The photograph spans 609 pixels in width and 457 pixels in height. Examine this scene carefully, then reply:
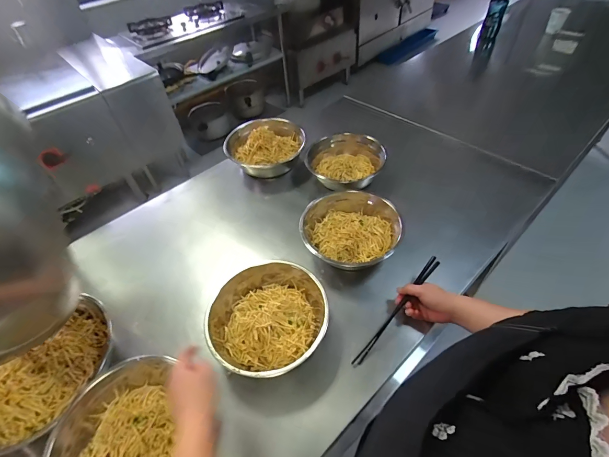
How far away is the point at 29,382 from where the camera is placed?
1.723 feet

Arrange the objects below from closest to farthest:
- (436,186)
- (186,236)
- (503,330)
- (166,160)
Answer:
(503,330), (186,236), (436,186), (166,160)

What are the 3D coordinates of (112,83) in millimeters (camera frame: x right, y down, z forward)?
(-1382, -1041, 2227)

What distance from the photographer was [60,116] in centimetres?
138.5

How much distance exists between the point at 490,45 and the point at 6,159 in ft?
5.945

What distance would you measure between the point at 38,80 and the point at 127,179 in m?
0.610

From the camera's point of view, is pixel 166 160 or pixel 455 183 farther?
pixel 166 160

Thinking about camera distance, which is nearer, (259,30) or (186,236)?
(186,236)

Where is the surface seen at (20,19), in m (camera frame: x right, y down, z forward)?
(-1.561, -1.149, 1.702)

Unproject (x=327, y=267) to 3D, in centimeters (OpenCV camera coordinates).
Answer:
(5.3, 9.2, 71.5)

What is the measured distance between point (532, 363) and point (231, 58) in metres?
2.627

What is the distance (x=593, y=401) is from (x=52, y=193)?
1.855 feet

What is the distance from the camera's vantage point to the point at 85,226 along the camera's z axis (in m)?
1.851

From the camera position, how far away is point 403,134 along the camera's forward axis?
1067mm

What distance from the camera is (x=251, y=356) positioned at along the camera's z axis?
1.914 feet

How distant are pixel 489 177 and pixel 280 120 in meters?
0.656

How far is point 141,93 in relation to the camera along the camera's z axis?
157.0cm

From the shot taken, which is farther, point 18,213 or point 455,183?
point 455,183

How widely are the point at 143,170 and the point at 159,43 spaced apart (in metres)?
0.796

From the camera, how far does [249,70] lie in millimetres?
2480

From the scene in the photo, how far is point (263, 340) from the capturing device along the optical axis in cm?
57.6

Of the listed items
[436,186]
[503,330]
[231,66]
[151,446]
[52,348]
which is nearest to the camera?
[503,330]

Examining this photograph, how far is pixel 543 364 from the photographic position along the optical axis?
9.62 inches
